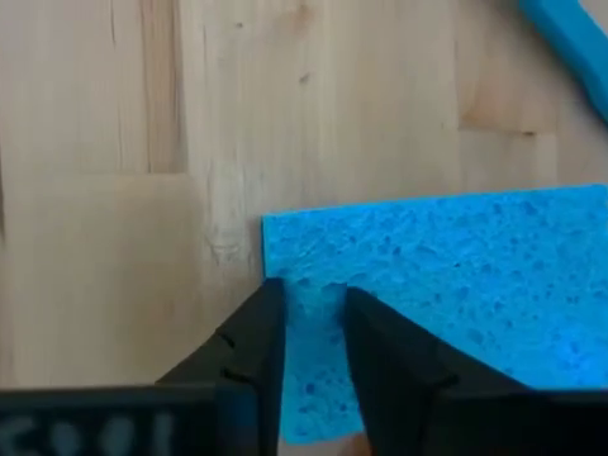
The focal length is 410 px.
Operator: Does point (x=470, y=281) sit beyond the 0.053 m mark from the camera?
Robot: yes
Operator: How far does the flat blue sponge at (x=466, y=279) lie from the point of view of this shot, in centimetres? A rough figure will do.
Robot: roughly 12 cm
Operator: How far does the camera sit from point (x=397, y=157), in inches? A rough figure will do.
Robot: roughly 5 in
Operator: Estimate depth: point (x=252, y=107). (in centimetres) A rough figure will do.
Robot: roughly 11 cm
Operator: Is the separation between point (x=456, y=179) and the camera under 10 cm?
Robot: no
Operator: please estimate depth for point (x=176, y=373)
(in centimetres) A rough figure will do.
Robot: roughly 6 cm
